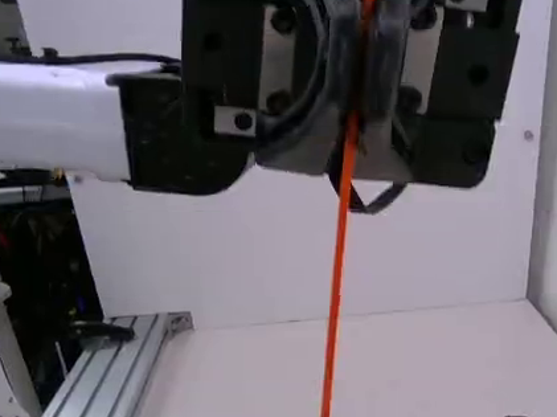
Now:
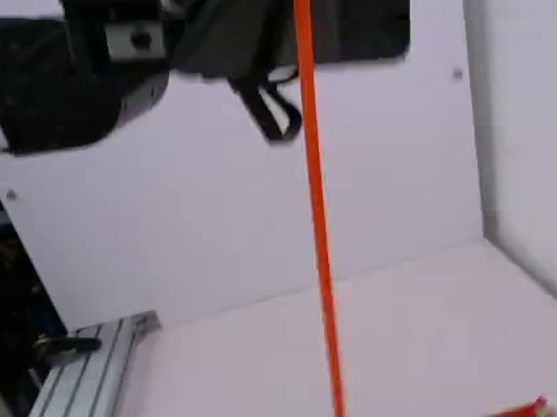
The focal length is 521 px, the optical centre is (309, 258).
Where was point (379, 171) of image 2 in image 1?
[433, 216]
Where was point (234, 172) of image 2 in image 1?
[293, 194]
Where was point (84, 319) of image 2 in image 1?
[121, 308]
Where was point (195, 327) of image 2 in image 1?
[226, 336]
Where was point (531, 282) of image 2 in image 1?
out of view
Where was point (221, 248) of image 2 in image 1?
[266, 264]
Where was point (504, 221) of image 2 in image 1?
[550, 285]
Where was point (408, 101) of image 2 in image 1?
hidden
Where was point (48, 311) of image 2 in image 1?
[82, 289]
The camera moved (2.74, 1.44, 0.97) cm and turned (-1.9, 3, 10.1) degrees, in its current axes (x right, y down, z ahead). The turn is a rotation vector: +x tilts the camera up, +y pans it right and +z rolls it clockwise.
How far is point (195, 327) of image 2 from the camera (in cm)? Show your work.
Same point in image 1: (226, 336)
Lens distortion: small
Corrected for the turn = (226, 336) rotated by (1.9, -3, -10.1) degrees = (212, 335)
Shift in x = 212 - 195 = 17 px
Pixels from centre = 212 - 309 = -97 px
Depth = (focal length * move right - pixels from centre * move ahead) / shift = (521 * 2.74 - (-97) * 0.97) / 17 = (1427.54 - (-94.09)) / 17 = 1521.63 / 17 = 89.5 cm
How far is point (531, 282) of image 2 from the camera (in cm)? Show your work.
Same point in image 1: out of view, so can't triangulate
Estimated depth ~ 81.5 cm
